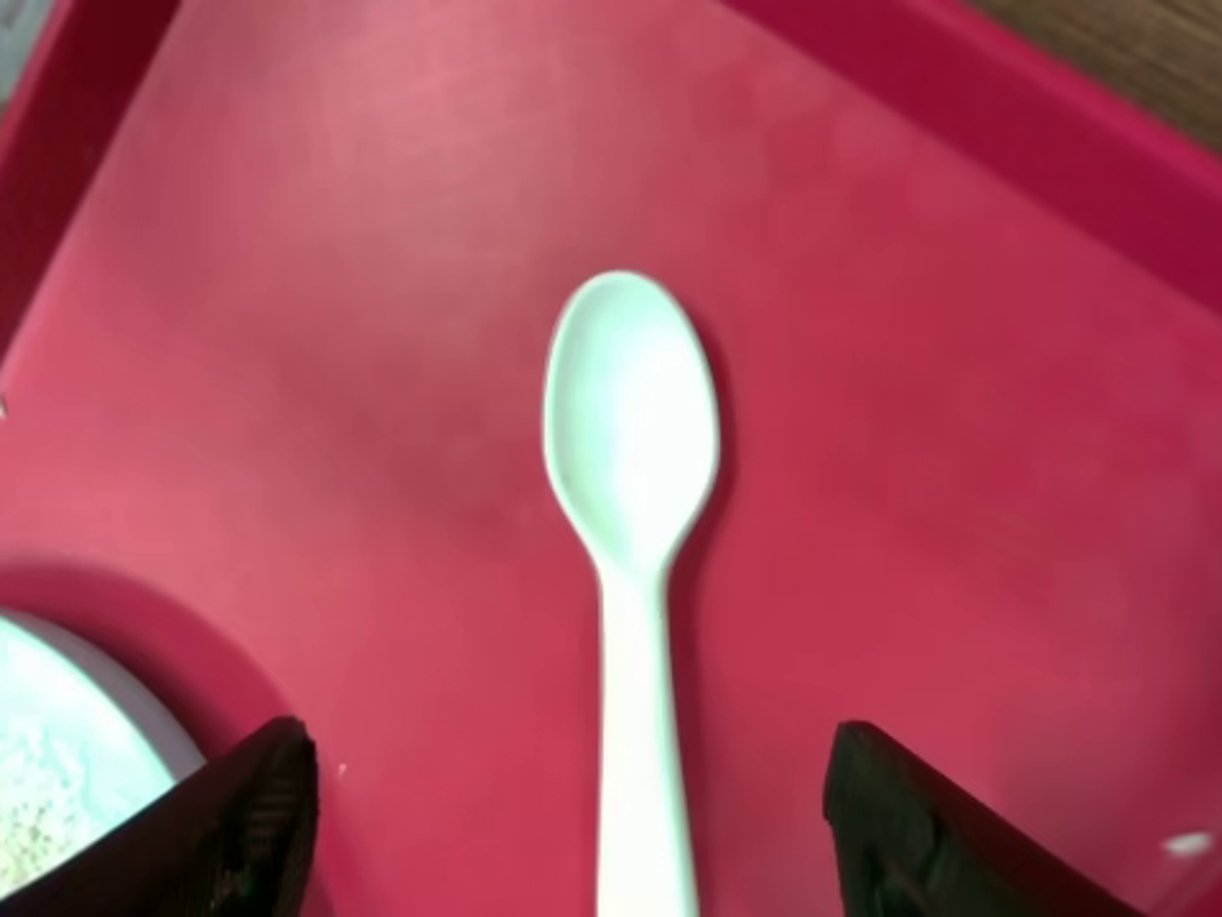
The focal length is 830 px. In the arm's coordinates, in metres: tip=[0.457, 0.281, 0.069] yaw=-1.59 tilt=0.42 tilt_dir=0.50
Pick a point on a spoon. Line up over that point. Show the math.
Spoon: pixel (632, 485)
Spot straight below the gripper: (649, 611)
Gap right in the image ≈ -0.003 m
Gap up in the image ≈ 0.025 m
Image right, in the arm's axes = (cos(yaw), sin(yaw)) = (cos(-1.59), sin(-1.59)) = (-0.019, -1.000)
Image up, in the arm's axes = (-sin(yaw), cos(yaw)) = (1.000, -0.019)
Move = gap right · image right + gap up · image up = -0.003 · (-0.019, -1.000) + 0.025 · (1.000, -0.019) = (0.025, 0.003) m
New position = tip + move = (0.457, 0.281) + (0.025, 0.003) = (0.482, 0.284) m
Length of the move = √(0.025² + 0.003²) = 0.025 m
Already lined up (within 0.02 m)? 0.025 ≥ 0.02, so no
